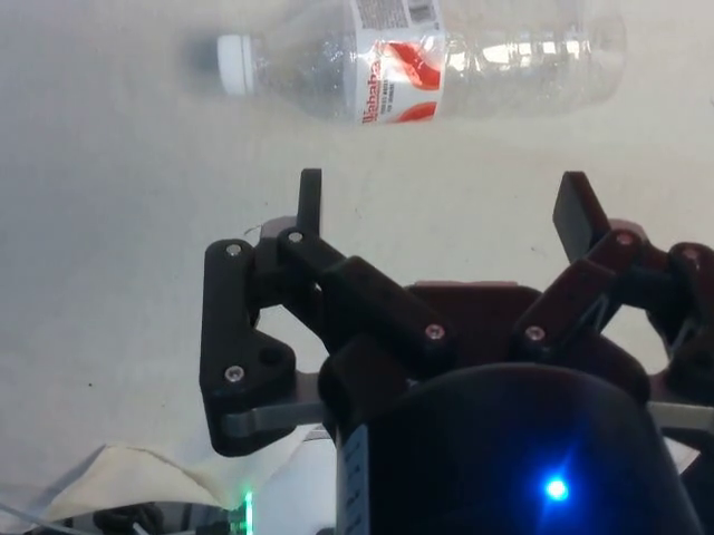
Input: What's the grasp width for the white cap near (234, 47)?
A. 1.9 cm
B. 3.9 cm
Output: A
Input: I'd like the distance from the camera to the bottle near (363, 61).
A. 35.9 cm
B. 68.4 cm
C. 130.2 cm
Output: A
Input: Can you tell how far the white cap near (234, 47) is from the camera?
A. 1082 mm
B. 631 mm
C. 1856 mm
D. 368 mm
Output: D
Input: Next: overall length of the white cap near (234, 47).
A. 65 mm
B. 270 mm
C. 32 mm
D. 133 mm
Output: C
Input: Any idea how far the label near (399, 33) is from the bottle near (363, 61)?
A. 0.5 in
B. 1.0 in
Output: B
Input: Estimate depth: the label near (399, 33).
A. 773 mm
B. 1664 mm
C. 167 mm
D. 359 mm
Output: D
